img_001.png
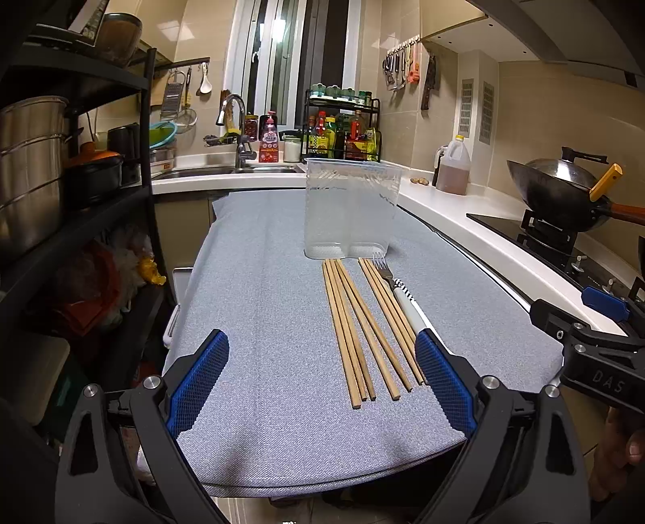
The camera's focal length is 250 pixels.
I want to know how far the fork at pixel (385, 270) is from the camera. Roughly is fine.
0.38 m
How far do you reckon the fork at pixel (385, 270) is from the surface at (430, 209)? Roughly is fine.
0.28 m
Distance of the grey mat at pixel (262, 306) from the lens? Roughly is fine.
0.28 m
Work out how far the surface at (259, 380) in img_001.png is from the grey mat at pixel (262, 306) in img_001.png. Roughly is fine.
0.10 m
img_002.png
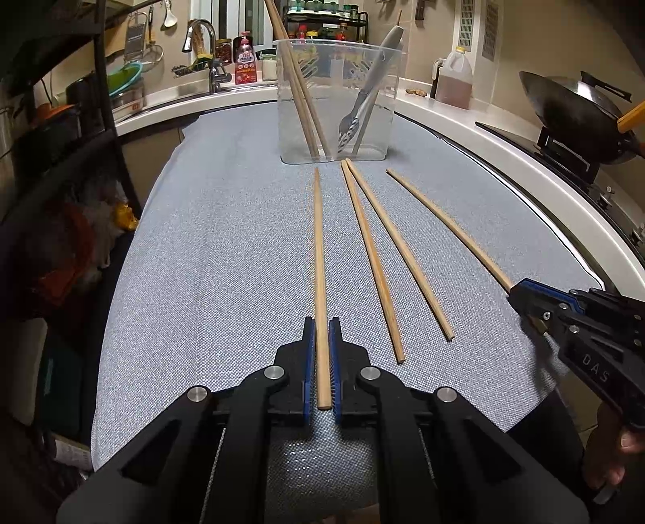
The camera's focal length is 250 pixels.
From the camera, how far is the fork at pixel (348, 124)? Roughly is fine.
0.27 m
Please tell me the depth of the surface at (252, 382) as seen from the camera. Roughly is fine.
0.07 m
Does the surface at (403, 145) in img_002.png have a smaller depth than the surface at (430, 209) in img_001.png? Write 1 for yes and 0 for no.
1
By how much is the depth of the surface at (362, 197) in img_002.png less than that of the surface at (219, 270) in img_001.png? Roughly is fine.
0.11 m
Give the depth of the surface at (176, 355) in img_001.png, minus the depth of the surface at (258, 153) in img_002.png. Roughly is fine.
-0.11 m
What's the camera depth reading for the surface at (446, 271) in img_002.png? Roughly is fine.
0.16 m
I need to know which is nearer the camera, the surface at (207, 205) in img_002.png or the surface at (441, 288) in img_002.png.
the surface at (441, 288) in img_002.png
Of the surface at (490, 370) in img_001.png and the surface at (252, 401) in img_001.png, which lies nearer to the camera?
the surface at (252, 401) in img_001.png
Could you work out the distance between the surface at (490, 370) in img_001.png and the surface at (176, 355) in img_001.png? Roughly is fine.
0.32 m
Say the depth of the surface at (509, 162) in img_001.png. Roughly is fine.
0.47 m
